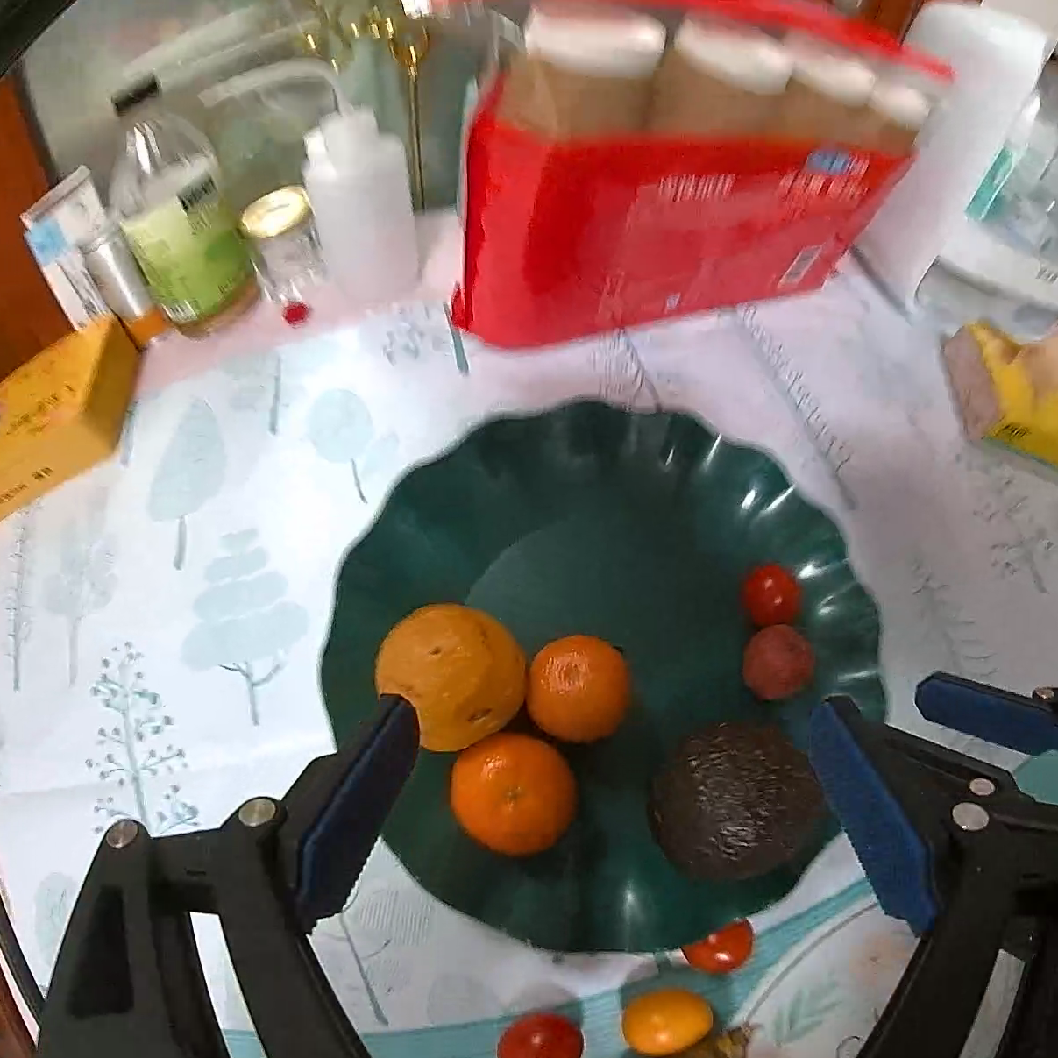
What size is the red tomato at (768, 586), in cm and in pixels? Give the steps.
True size ≈ 2.6 cm
Edges: (766, 564), (774, 624)
Size in pixels = √((774 − 766)² + (624 − 564)²) = 61 px
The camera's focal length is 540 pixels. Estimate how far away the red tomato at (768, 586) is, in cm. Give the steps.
Depth = focal length × true size / size in pixels = 540 × 2.6 / 61 = 23.0 cm
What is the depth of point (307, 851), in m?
0.062
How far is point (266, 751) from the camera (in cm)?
19.2
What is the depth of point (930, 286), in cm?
33.5
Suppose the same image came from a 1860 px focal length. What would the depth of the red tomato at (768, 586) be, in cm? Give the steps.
Depth = focal length × true size / size in pixels = 1860 × 2.6 / 61 = 79.3 cm
